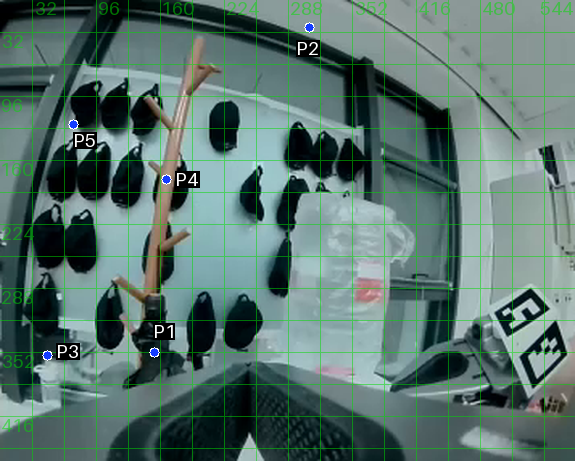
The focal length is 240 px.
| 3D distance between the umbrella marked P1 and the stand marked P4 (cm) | 36.3 |
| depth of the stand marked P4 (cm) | 48.9 |
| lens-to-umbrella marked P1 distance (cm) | 38.0 |
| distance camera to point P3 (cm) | 76.9 |
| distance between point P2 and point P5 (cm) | 149.5 |
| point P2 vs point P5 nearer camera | point P5 |
